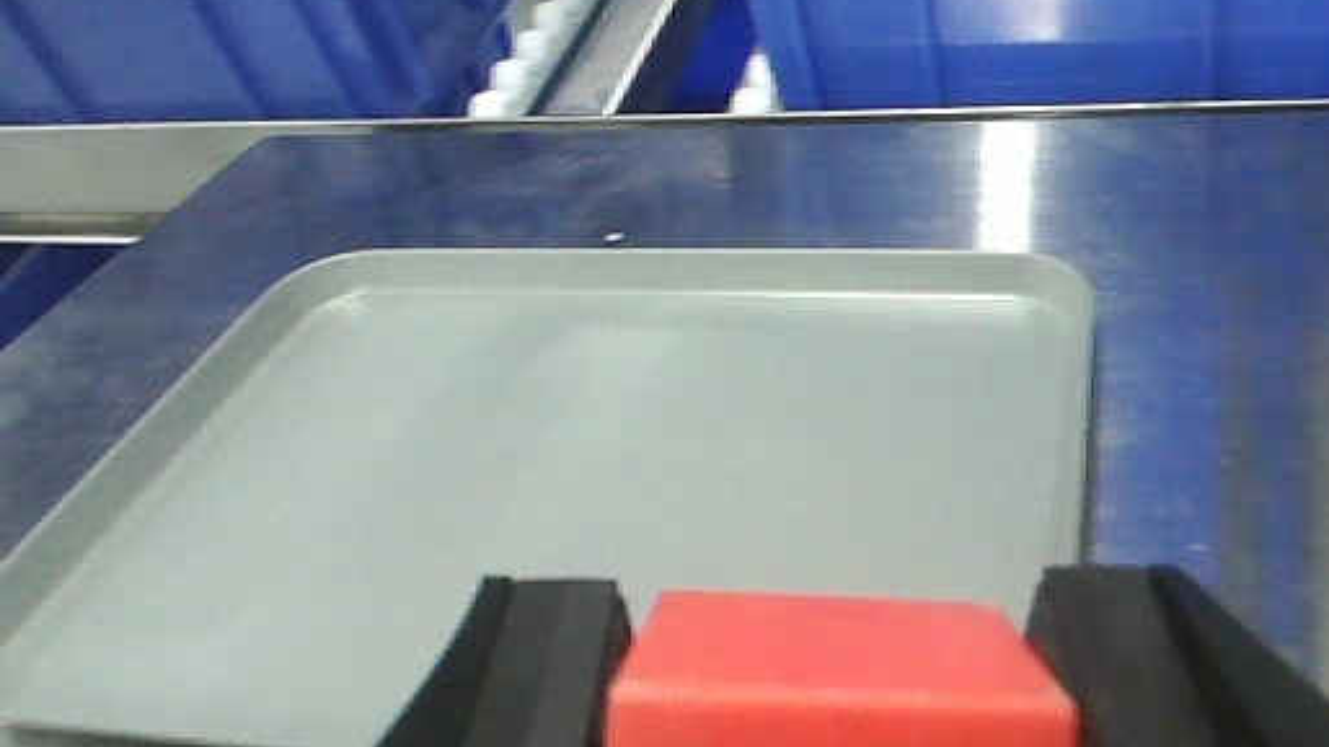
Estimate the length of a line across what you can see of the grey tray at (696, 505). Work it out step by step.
Real span ≈ 35.5 cm
Opposite edges: (58, 505), (1079, 505)
Apparent span = 1079 - 58 = 1021 px
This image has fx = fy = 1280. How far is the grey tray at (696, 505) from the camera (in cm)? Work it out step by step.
Depth = focal length * real span / apparent span = 1280 * 35.5 / 1021 = 44.5 cm
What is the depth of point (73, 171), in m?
0.776
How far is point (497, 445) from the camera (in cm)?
49.4
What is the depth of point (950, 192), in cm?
58.2
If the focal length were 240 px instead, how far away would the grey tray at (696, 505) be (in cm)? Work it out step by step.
Depth = focal length * real span / apparent span = 240 * 35.5 / 1021 = 8.3 cm
